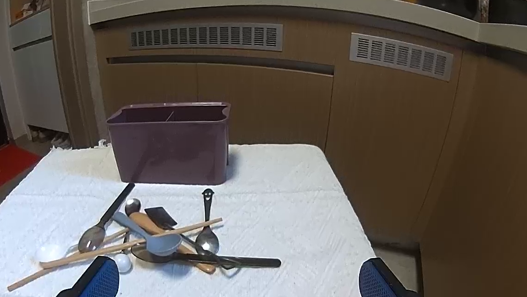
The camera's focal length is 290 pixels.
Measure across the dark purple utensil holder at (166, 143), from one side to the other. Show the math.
Actual span ≈ 13.5 cm
Edge pixels: (168, 103), (168, 183)
Span in pixels = 183 − 103 = 80 px
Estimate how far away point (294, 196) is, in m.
0.42
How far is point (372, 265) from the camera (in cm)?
9.6
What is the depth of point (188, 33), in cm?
85.6
